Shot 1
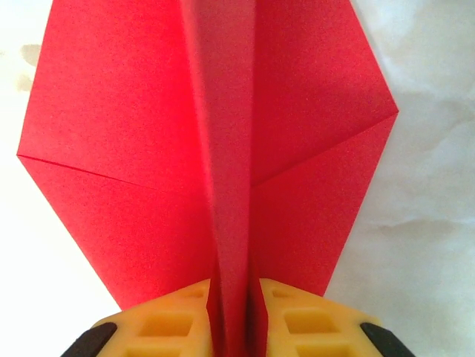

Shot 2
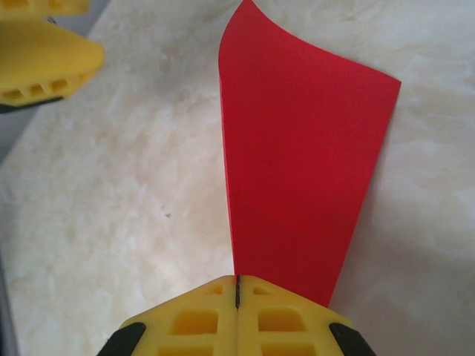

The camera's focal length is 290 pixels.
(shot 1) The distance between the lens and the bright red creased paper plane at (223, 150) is 8.5 cm.
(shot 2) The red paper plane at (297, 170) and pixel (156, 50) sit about 26.0 cm from each other.
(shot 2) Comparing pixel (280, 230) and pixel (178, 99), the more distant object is pixel (178, 99).
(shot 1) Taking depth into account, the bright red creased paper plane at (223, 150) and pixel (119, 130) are 3.4 cm apart.
